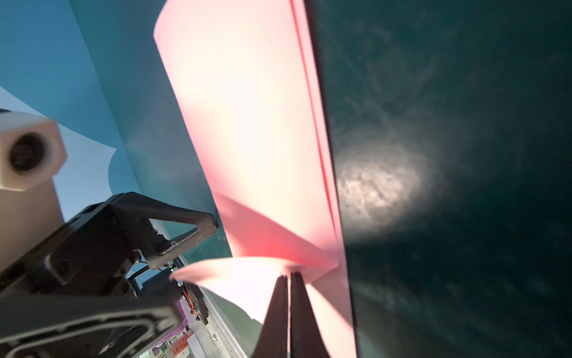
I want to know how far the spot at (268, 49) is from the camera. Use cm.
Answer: Around 6.6 centimetres.
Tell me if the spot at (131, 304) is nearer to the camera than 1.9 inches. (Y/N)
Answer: N
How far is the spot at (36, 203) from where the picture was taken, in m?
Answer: I'd say 0.126 metres.
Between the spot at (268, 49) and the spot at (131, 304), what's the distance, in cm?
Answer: It comes to 12.4 centimetres.
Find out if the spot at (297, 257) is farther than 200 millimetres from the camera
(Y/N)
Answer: N
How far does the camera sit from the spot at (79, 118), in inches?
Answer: Depth: 19.2 inches.
